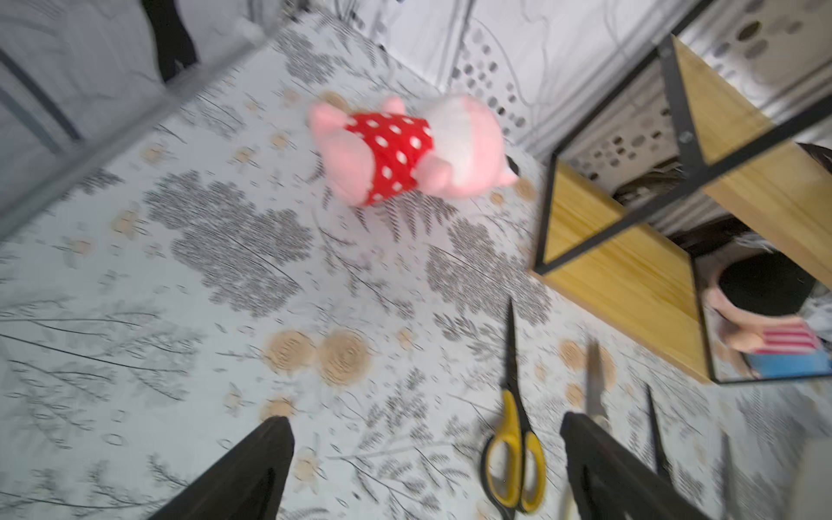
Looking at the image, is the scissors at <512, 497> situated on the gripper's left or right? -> right
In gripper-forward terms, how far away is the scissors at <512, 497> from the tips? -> approximately 6.1 centimetres
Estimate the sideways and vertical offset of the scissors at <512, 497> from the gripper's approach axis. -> 7.0 centimetres right, 16.2 centimetres down
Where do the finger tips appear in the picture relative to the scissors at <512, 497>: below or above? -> above
